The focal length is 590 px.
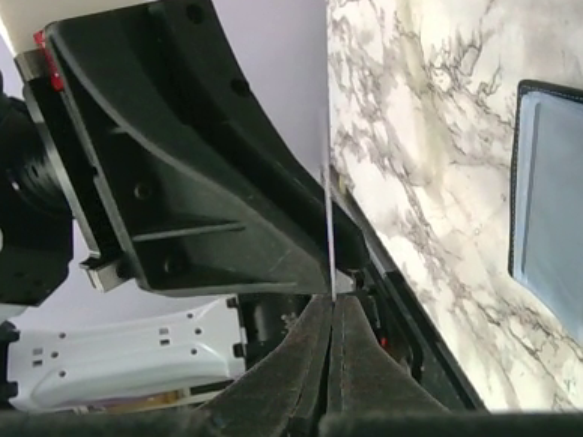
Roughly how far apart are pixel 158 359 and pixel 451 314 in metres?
0.262

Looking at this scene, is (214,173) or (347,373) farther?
(214,173)

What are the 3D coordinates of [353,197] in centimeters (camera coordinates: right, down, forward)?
(7.2, -2.4, 67.5)

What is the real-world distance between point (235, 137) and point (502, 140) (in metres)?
0.167

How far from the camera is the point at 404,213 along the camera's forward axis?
0.495 metres

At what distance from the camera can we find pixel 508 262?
0.320 meters

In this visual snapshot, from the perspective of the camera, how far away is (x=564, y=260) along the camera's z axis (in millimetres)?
244

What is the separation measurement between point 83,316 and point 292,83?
428 mm

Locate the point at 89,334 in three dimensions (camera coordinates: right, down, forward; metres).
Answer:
(-0.175, 0.101, 0.535)

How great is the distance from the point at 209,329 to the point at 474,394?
25.1cm

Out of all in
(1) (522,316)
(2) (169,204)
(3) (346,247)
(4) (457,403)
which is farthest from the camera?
(4) (457,403)

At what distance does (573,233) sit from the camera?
9.21 inches

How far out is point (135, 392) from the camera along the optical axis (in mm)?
535

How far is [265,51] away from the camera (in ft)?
2.433

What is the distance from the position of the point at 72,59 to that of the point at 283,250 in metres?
0.092

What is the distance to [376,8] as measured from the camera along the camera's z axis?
19.51 inches

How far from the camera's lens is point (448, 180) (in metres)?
0.391

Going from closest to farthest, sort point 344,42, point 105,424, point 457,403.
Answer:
point 105,424 < point 457,403 < point 344,42

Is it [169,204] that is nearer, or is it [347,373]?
[347,373]

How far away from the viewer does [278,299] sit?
0.561 m

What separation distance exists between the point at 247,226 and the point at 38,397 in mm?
391

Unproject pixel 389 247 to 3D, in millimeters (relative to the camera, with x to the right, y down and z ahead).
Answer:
(93, 27, 551)

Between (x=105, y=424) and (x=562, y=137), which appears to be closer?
(x=105, y=424)
